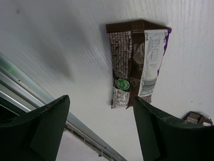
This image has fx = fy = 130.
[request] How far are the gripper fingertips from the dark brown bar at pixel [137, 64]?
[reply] approx. 5.5 centimeters
